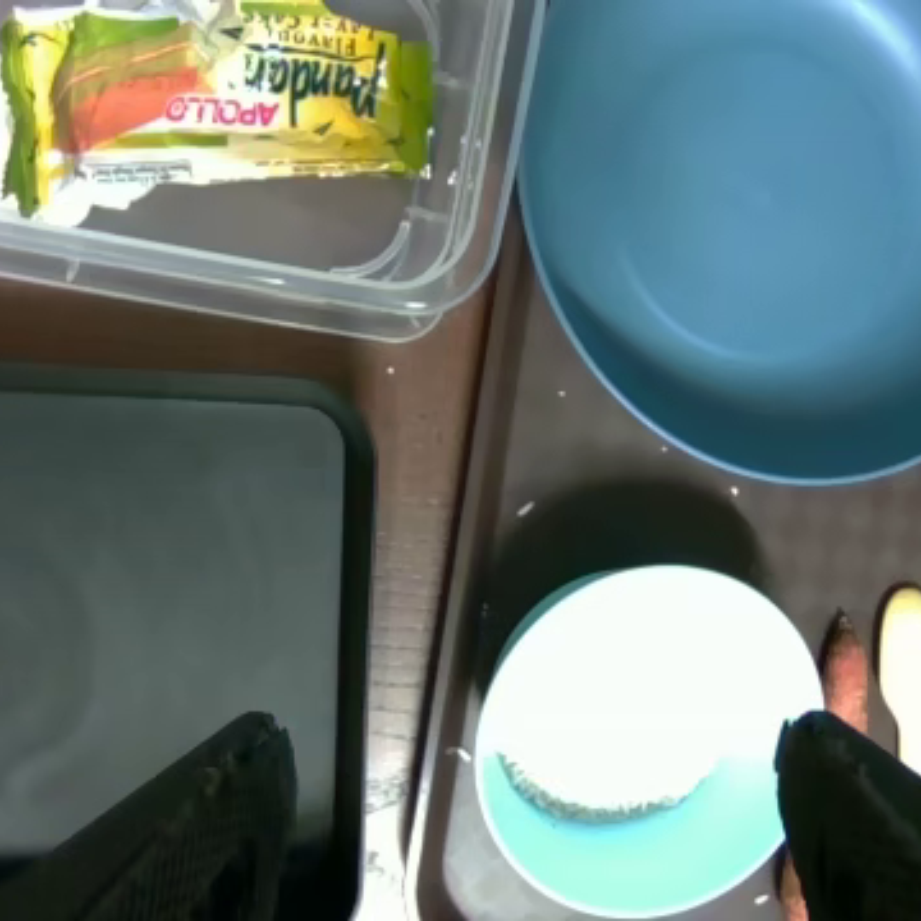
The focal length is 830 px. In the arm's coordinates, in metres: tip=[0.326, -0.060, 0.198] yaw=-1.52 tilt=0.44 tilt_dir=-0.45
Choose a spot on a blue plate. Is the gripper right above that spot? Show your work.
Blue plate: pixel (807, 177)
Going straight down, the gripper lands at: (400, 517)
Offset right in the image ≈ 0.152 m
Offset up in the image ≈ 0.127 m
Image right, in the arm's axes = (cos(yaw), sin(yaw)) = (cos(-1.52), sin(-1.52)) = (0.051, -0.999)
Image up, in the arm's axes = (-sin(yaw), cos(yaw)) = (0.999, 0.051)
Move = offset right * image right + offset up * image up = 0.152 * (0.051, -0.999) + 0.127 * (0.999, 0.051) = (0.135, -0.145) m
New position = tip + move = (0.326, -0.060) + (0.135, -0.145) = (0.461, -0.205) m
Length of the move = sqrt(0.135^2 + (-0.145)^2) = 0.198 m
Lined up (within 0.02 m)? 0.198 >= 0.02, so no
